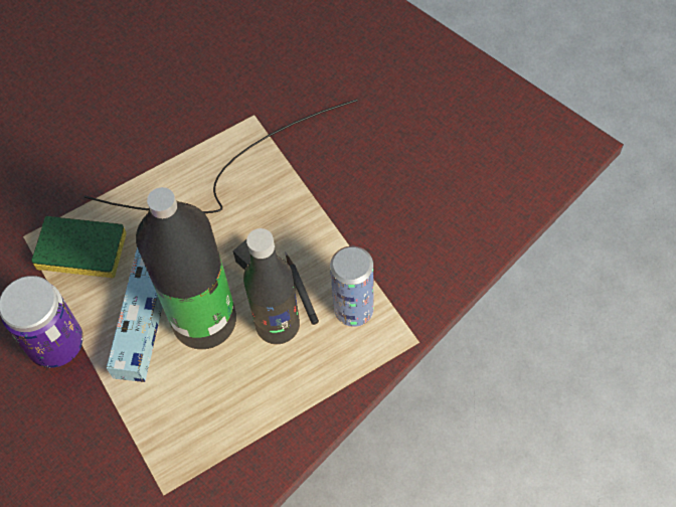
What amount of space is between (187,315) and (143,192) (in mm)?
287

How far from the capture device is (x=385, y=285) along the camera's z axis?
139.5cm

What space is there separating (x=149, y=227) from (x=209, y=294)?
14.1 cm

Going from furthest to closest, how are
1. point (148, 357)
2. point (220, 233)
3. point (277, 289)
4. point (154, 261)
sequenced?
point (220, 233) > point (148, 357) > point (277, 289) > point (154, 261)

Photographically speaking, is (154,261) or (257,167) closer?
(154,261)

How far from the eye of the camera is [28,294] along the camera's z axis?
1.26 metres

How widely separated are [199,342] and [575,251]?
1242 mm

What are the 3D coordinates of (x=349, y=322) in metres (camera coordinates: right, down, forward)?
(0.015, 0.090, 1.351)

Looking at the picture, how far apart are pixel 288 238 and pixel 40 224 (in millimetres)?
357

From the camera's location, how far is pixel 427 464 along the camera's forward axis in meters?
2.12

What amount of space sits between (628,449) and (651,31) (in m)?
1.11

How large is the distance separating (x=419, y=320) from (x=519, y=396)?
888 mm

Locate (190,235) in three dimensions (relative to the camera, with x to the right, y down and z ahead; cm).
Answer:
(-16.4, -2.0, 114.3)

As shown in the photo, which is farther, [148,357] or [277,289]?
[148,357]

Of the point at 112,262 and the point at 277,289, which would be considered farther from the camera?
the point at 112,262

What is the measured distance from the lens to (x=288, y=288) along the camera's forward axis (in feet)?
4.08

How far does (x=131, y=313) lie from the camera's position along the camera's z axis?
1.34 meters

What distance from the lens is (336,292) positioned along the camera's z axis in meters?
1.29

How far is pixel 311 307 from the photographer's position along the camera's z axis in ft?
4.50

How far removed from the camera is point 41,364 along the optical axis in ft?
4.40

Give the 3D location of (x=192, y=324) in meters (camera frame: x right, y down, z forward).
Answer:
(-0.182, 0.089, 1.287)

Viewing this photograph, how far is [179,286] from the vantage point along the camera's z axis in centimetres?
119.2

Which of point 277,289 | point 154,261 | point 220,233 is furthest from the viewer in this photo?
point 220,233
